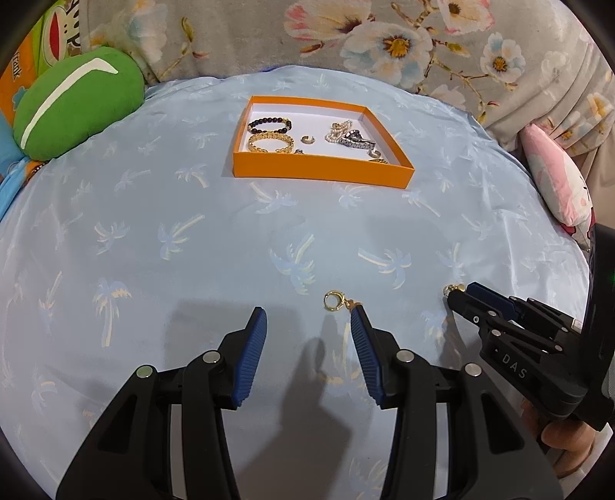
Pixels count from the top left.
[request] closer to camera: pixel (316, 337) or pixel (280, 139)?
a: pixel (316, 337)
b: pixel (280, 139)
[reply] a
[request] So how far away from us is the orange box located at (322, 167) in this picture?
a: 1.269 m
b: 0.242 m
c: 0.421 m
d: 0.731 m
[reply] b
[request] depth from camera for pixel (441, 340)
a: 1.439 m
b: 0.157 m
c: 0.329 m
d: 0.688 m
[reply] b
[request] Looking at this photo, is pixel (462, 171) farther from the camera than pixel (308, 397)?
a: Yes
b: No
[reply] a
